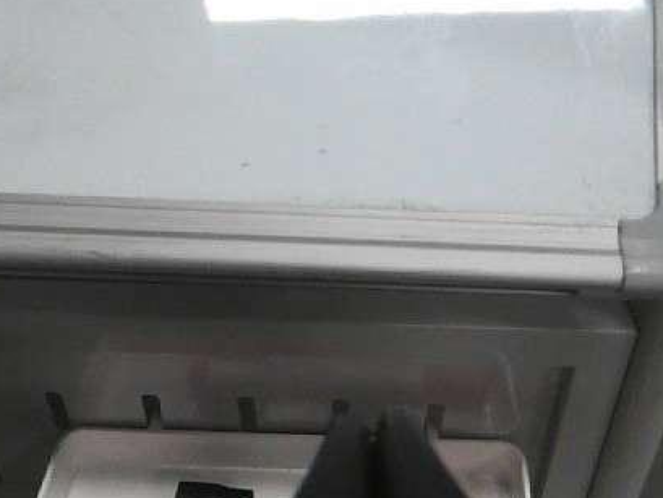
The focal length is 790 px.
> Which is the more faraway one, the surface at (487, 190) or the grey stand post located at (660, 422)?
grey stand post located at (660, 422)
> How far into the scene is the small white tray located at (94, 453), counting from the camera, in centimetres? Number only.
35.0
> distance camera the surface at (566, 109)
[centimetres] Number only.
22.8
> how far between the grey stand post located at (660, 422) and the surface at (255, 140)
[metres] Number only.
0.196
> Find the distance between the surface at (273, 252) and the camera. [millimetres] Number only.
223
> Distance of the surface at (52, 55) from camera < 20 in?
Yep
